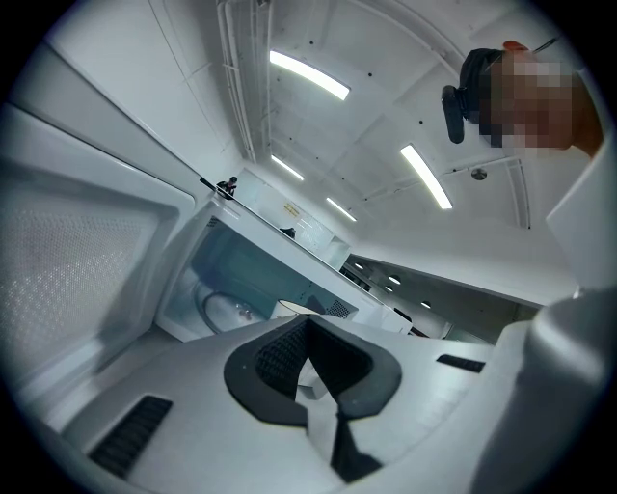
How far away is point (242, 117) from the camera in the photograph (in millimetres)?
2765

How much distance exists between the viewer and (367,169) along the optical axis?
3.422m

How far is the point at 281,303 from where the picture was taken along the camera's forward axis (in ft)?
0.568

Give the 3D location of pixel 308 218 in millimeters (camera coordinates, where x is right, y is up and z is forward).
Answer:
(7, 971, 5356)

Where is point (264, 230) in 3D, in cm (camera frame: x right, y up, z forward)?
(-5.6, 1.9, 18.3)

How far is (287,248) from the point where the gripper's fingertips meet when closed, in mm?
103

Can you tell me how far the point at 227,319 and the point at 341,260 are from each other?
220.43 inches

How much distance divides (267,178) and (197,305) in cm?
571.6

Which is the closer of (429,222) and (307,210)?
(429,222)

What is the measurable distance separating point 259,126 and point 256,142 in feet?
2.091

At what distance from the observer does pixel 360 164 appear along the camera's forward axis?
343.8 cm

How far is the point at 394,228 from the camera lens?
4261mm

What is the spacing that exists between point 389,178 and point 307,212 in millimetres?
3034

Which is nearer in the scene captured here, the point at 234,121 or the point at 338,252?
the point at 234,121

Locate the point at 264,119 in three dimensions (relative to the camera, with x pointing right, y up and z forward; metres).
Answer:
(-1.236, 3.600, 3.323)

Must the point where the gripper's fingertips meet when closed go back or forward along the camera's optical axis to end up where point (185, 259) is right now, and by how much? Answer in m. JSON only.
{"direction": "forward", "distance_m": 0.050}

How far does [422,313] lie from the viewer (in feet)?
15.585

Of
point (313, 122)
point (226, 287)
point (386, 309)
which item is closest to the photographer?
point (386, 309)

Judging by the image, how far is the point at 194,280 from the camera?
27.2cm

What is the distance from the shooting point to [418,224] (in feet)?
11.336

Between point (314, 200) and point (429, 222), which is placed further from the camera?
point (314, 200)

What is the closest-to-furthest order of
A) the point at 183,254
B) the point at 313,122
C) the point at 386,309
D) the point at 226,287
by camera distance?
the point at 183,254 < the point at 386,309 < the point at 226,287 < the point at 313,122

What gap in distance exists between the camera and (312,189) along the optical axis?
5.385 m

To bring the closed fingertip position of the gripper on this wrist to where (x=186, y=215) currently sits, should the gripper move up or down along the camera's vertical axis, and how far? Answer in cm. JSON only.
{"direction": "up", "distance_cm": 8.3}

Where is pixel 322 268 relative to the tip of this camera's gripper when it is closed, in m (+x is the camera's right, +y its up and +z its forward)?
(0.013, 0.018, 0.101)

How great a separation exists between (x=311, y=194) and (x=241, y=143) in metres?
3.102

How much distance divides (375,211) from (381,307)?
5.281m
